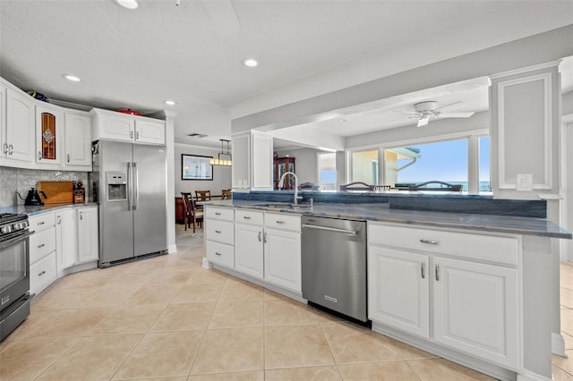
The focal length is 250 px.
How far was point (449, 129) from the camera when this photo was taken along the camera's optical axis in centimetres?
513

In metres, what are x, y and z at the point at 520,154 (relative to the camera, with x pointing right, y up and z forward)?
(1.65, 0.26, 1.79)

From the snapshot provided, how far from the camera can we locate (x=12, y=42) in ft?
7.15

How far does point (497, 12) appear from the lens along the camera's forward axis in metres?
1.83

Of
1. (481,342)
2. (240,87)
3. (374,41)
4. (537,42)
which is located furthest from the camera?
(240,87)

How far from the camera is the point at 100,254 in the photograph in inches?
138

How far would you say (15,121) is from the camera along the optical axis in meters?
2.69

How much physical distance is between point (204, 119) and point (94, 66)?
7.45ft

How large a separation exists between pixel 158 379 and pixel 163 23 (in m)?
2.47

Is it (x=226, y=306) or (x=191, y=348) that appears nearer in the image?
(x=191, y=348)

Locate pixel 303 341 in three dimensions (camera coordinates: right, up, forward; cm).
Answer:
(13, -110, 185)

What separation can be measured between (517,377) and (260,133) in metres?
3.55

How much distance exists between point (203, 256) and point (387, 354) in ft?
10.2

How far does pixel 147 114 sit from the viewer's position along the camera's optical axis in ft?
14.3

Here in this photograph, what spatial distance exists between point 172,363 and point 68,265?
2.57 meters

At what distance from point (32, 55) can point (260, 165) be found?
8.79ft

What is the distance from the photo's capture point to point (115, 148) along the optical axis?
359 cm

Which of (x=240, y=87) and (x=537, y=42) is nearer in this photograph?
(x=537, y=42)

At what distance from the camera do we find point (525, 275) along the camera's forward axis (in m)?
1.39

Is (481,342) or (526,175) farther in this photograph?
(526,175)

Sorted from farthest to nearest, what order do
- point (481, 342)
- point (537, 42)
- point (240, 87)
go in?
point (240, 87) → point (537, 42) → point (481, 342)

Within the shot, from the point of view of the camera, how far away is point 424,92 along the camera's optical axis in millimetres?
2270

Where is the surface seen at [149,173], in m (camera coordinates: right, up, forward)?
(-2.12, 0.26, 3.92)
